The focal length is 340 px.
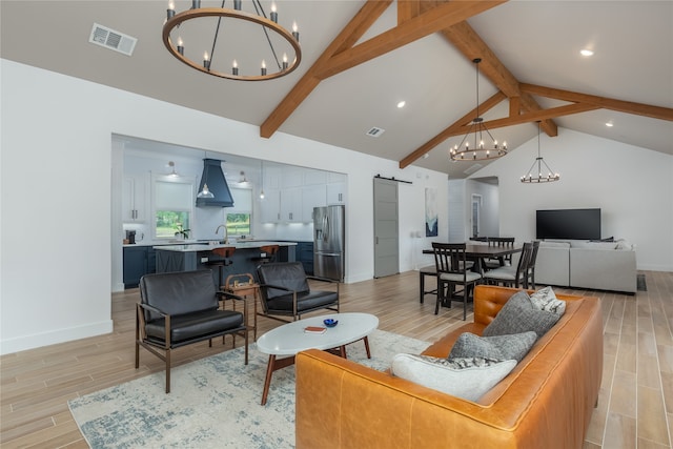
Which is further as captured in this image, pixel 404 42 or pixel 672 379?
pixel 404 42

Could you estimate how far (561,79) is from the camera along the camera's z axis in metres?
5.49

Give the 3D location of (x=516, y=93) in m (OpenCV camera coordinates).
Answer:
(3.38, -2.47, 6.35)

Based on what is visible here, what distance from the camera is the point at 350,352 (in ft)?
10.5

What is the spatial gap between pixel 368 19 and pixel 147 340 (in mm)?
4084

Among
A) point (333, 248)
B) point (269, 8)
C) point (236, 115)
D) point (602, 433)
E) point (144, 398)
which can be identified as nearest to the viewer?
point (602, 433)

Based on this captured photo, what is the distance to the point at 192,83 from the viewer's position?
13.7ft

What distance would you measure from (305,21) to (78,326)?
4.17 m

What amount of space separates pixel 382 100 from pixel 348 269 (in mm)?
3342

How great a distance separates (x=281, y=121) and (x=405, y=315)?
10.9 ft

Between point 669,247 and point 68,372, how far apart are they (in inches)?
451

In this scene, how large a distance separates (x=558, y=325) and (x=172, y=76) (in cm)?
442

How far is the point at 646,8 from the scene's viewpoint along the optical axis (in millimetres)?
3082

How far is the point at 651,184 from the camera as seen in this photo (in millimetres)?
8242

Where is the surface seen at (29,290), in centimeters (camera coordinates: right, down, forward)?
(-306, 66, 338)

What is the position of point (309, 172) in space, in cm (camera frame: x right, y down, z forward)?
(-64, -123, 810)

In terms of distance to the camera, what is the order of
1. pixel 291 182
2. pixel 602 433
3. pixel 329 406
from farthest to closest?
pixel 291 182, pixel 602 433, pixel 329 406

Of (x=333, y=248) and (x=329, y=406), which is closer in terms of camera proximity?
(x=329, y=406)

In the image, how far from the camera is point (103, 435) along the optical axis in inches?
77.3

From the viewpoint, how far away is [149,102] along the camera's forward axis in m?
4.20

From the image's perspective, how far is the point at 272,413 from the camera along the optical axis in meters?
2.18

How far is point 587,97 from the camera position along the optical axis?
577 centimetres

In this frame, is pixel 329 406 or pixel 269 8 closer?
pixel 329 406
